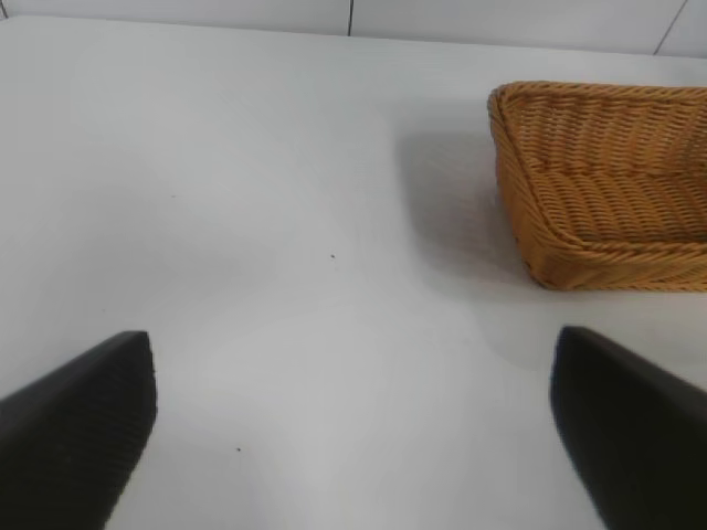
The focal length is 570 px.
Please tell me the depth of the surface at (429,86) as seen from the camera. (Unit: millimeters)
619 mm

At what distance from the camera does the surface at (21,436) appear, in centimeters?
7.8 cm

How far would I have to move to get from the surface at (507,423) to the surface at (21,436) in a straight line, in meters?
0.332 m

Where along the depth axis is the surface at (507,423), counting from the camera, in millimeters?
367 mm

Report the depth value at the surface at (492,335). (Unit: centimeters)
41.1 cm

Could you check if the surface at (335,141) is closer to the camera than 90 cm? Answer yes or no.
yes

